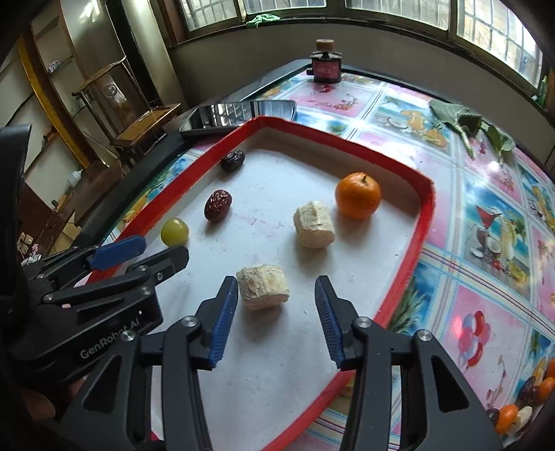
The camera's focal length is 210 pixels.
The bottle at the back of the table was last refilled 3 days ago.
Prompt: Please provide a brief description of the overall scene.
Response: A black gripper is positioned above a white tray that holds several small, rounded items in various colours. The tray rests on a table with a colourful printed covering, and a small bottle stands further back. Windows and a wooden seat are visible in the background.

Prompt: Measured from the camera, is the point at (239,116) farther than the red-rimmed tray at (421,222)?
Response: Yep.

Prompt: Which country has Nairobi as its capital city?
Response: Kenya

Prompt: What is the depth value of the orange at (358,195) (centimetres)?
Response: I'd say 14.5 cm.

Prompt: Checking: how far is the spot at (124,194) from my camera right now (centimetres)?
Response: Roughly 23.3 cm from the viewpoint.

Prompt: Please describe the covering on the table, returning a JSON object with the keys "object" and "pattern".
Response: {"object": "table covering", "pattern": "colourful printed pictures arranged in panels"}

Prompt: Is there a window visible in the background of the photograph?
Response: Yes, there are windows visible in the background.

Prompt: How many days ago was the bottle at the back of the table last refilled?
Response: The bottle was last refilled 3 days ago.

